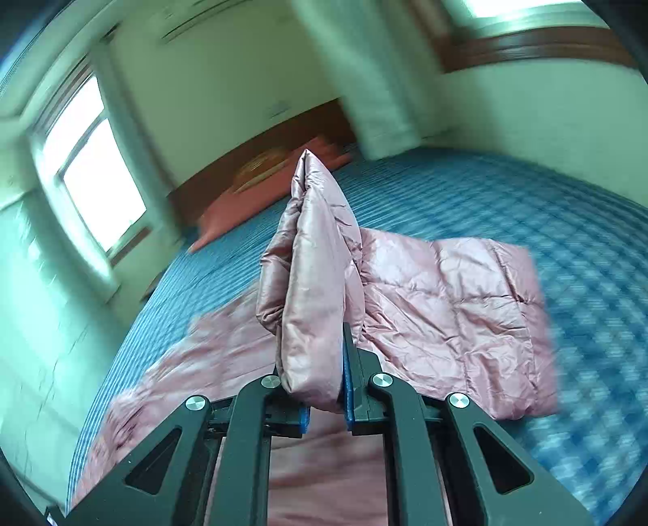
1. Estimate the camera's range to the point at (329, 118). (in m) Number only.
1.428
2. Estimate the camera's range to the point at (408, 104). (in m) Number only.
0.571
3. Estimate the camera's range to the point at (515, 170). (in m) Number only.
0.439
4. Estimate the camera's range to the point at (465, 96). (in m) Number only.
0.528
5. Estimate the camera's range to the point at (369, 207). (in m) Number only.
0.613
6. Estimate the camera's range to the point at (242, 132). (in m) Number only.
1.456
